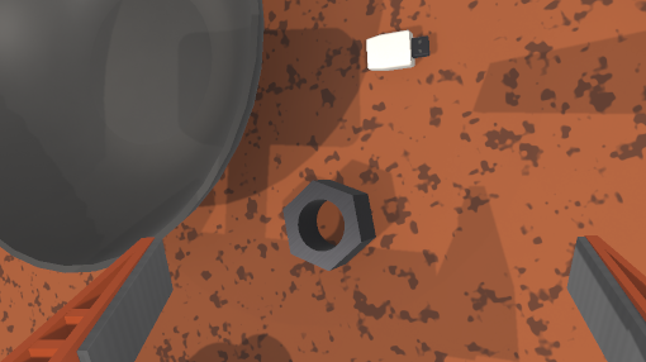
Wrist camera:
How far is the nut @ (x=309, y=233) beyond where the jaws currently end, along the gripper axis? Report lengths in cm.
Approx. 7.9 centimetres.

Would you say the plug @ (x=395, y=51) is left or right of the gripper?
Right!

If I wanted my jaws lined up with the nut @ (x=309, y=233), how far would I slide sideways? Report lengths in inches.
Maybe 1.0 inches left.

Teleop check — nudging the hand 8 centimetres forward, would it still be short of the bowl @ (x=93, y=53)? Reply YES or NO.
YES

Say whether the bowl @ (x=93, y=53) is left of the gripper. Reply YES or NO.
YES

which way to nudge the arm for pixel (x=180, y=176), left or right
Pretty sure it's left.

